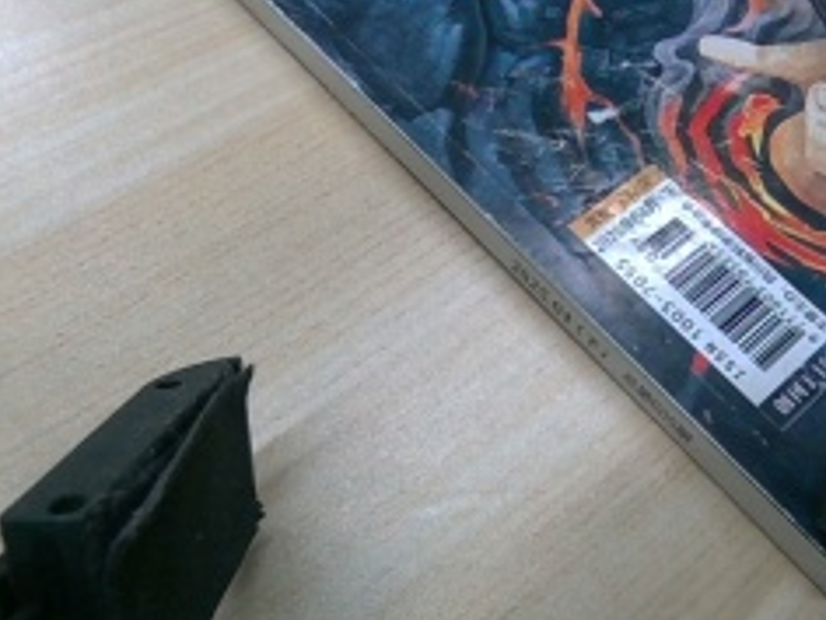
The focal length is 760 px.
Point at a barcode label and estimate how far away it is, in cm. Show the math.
Position in the image: (687, 264)
Opposite edges: (626, 203), (795, 365)
Size in the image = sqrt((795 - 626)**2 + (365 - 203)**2) = 234 px
Real size ~ 3.5 cm
Depth = focal length * real size / size in the image = 760 * 3.5 / 234 = 11.4 cm
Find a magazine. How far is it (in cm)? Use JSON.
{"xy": [771, 183], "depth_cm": 12.4}
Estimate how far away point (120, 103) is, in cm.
13.5
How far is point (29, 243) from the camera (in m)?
0.122
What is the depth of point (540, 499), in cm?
10.8
